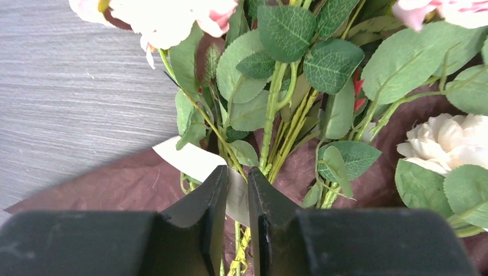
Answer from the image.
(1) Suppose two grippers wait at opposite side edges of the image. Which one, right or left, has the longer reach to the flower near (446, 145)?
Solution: Left.
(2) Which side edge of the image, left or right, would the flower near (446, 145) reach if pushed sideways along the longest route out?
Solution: Left.
